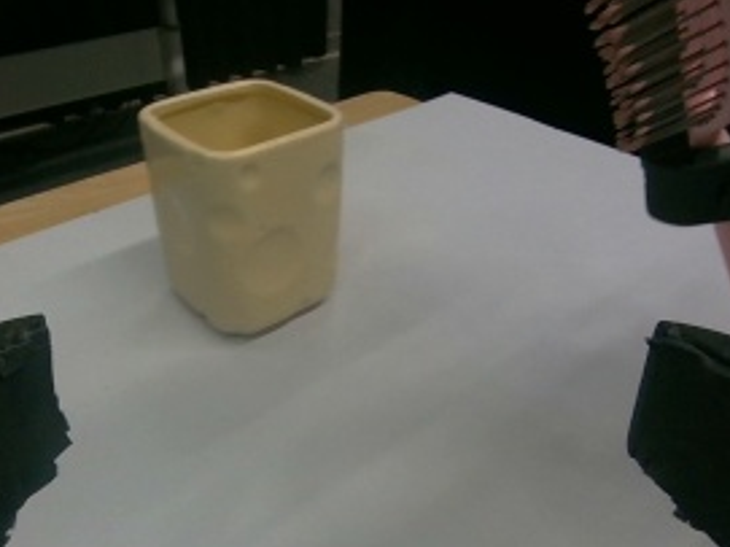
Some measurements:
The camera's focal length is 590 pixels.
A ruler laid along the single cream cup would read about 5.4 inches.
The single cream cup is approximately 3.8 inches in width.
